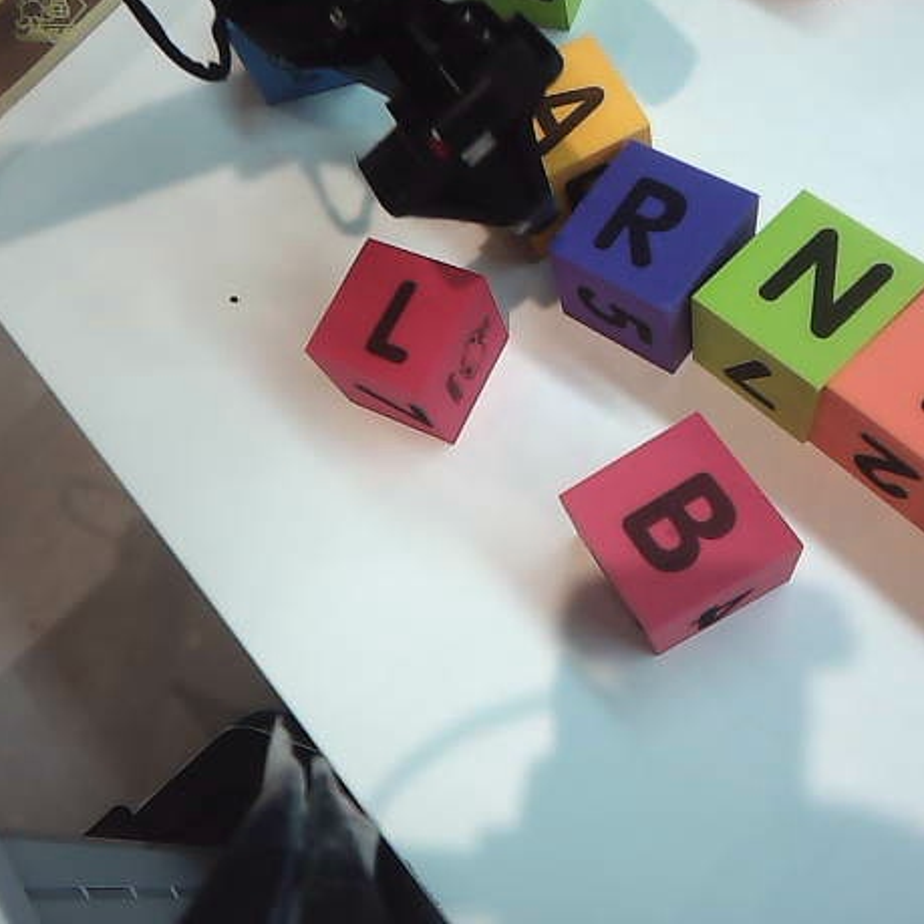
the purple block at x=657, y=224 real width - 5 cm
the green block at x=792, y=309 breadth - 7 cm
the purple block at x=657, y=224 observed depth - 31 cm
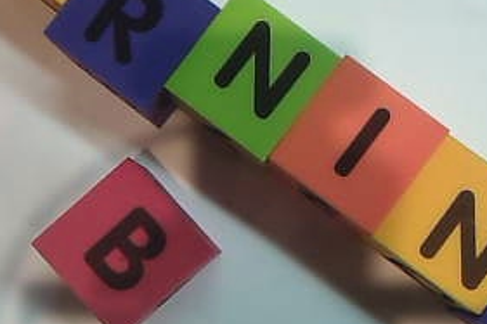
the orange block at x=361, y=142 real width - 5 cm
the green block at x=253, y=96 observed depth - 30 cm
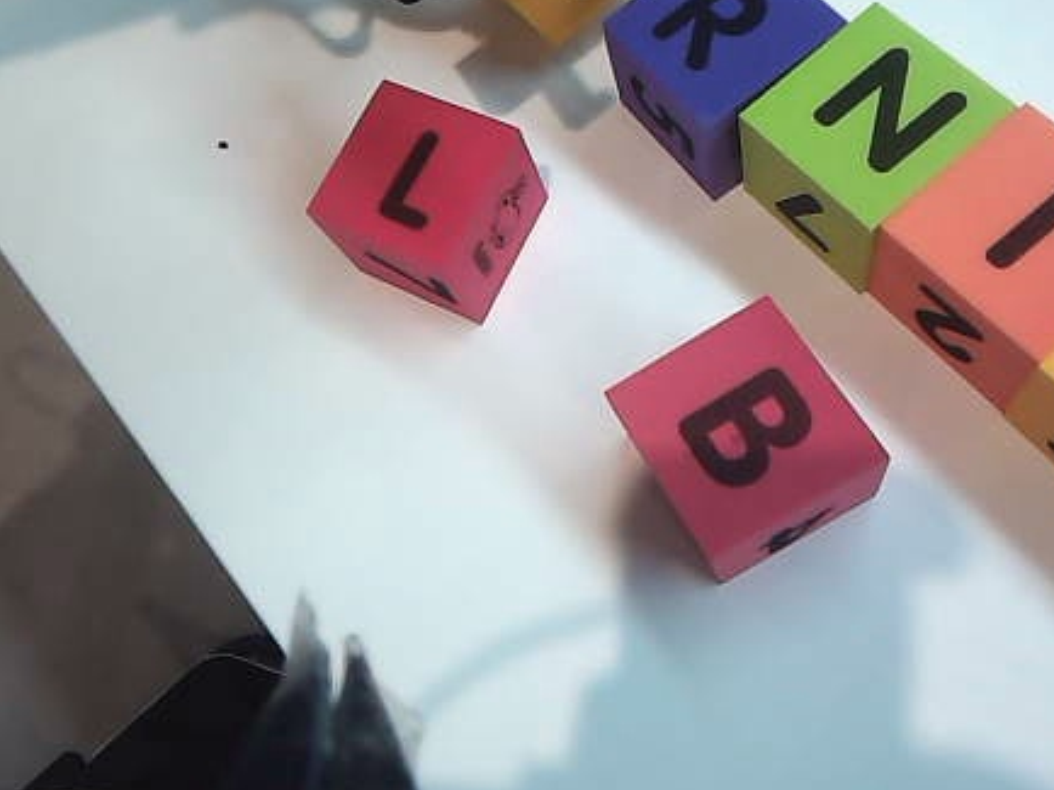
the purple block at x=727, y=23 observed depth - 32 cm
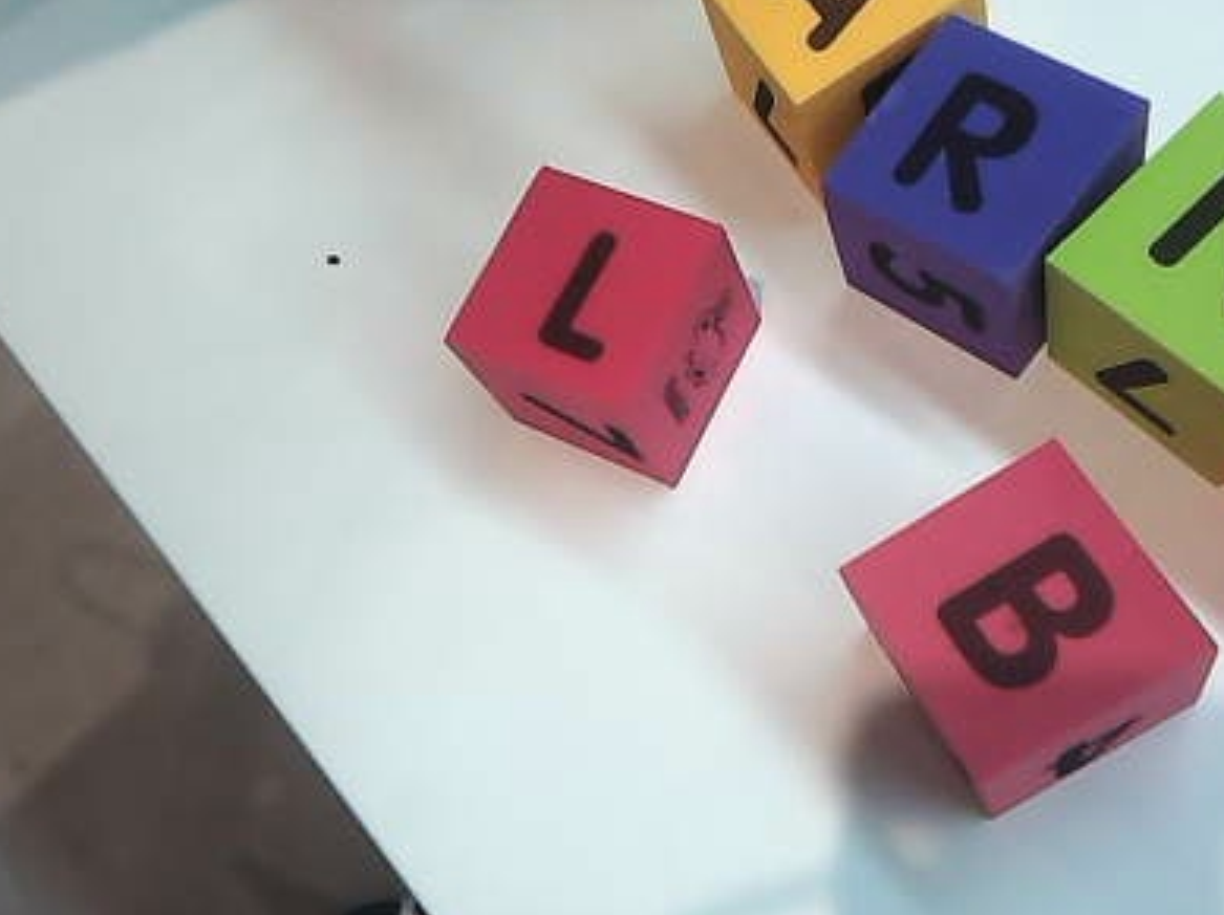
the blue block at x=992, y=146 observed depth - 31 cm
